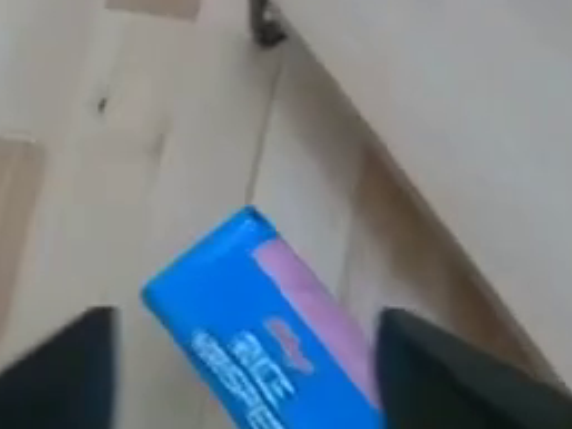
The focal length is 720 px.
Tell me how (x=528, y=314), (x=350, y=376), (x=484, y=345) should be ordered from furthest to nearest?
(x=484, y=345)
(x=528, y=314)
(x=350, y=376)

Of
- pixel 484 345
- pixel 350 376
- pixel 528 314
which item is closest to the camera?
pixel 350 376

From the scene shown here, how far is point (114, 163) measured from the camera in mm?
319

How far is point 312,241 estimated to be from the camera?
314mm

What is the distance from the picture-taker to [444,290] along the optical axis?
311 millimetres

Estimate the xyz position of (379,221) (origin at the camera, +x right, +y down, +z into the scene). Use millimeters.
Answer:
(38, 3, 317)

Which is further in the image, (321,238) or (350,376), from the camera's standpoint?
(321,238)

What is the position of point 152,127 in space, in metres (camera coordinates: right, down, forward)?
(-0.062, -0.040, 0.324)

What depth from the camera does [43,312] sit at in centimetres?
30.0

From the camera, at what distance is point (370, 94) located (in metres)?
0.276

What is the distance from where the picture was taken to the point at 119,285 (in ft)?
0.999

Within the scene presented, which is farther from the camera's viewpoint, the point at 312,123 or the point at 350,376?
the point at 312,123

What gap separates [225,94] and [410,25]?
0.089 metres

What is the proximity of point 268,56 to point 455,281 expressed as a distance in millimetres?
130

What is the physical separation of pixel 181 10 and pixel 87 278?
0.136 m

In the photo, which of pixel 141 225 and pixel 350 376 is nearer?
pixel 350 376

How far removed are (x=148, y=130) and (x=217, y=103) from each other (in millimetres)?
34

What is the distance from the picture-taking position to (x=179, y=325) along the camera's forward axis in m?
0.179

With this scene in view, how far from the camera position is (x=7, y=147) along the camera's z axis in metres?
0.318

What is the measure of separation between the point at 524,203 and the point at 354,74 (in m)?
0.076

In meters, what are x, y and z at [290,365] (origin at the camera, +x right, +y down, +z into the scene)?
(0.000, 0.037, 0.177)

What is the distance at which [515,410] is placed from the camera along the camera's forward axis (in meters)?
0.076

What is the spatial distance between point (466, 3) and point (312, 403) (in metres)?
0.180
